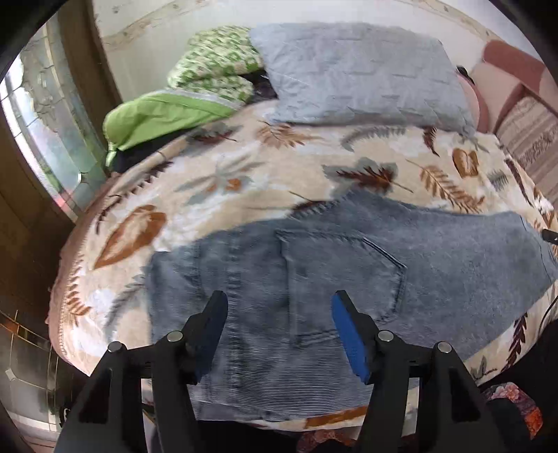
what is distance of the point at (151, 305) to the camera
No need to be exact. I'd say 0.18 m.
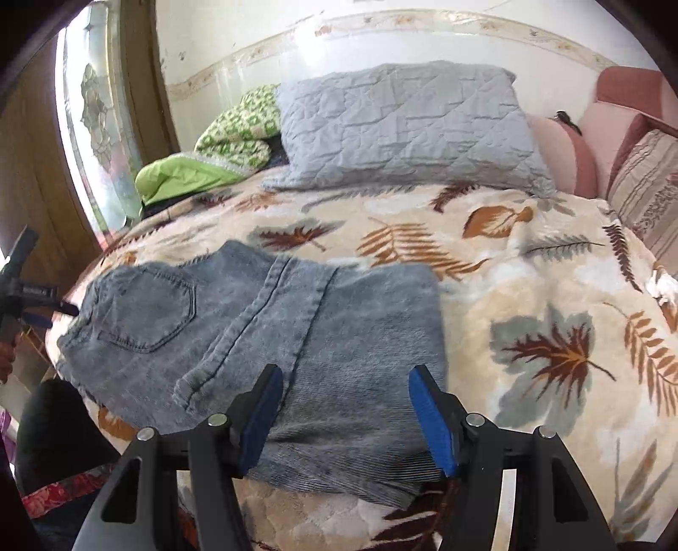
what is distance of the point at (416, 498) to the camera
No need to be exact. I'd say 0.11 m.
